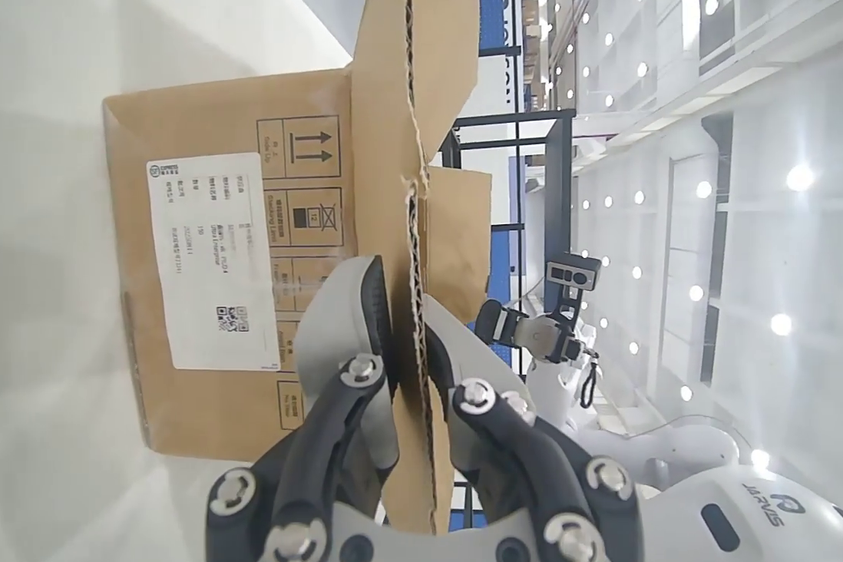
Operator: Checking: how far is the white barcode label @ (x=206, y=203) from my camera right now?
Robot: Roughly 20.4 cm.
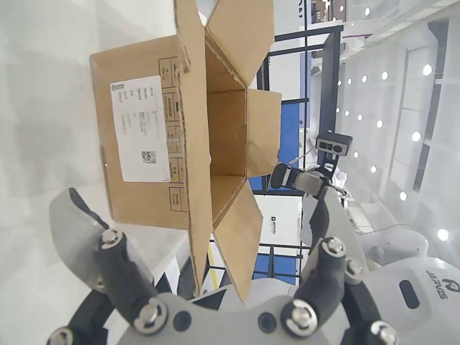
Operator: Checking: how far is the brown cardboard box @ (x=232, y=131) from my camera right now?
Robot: Roughly 47.1 cm.
